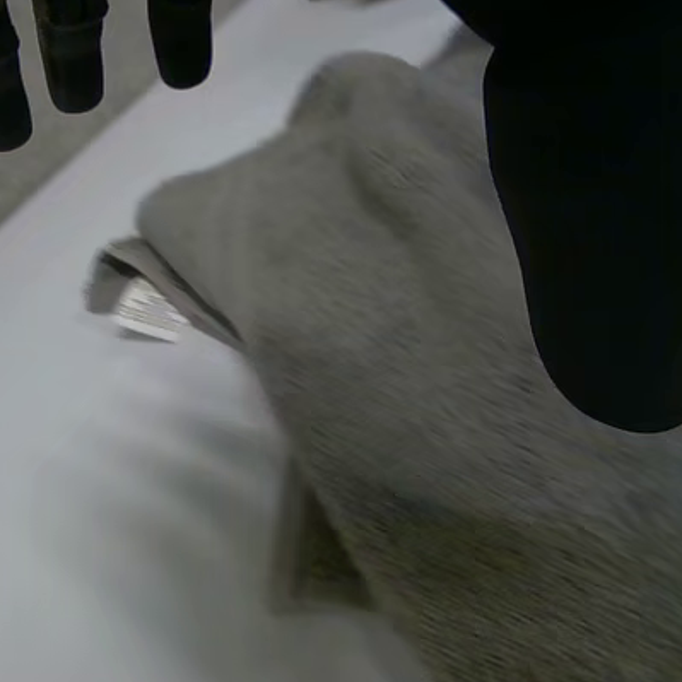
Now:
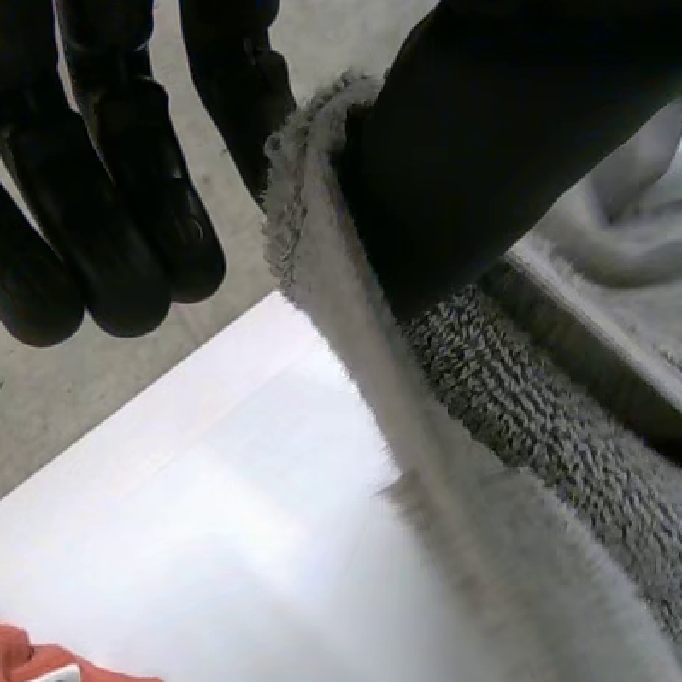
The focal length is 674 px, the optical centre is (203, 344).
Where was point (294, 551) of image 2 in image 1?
out of view
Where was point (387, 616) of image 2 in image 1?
[55, 647]
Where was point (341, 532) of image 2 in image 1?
[15, 532]
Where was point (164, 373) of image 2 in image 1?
out of view
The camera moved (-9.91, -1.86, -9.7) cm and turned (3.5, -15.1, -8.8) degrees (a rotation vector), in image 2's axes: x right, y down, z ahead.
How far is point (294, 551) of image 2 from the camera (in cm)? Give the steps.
Match in image 1: out of view, so can't triangulate
Depth ≈ 40.6 cm
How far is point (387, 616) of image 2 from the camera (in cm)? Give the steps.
Match in image 1: (55, 647)
Lens distortion: small
With the camera's turn undone = (55, 647) rotated by (-3.5, 15.1, 8.8) degrees = (185, 675)
Shift in x = 185 - 387 = -202 px
Pixels from centre = 185 - 203 = -18 px
Depth = (focal length * move right - pixels from centre * move ahead) / shift = (674 * (-9.91) - (-18) * (-9.7)) / (-202) = (-6679.34 - 174.6) / (-202) = -6853.94 / (-202) = 33.9 cm
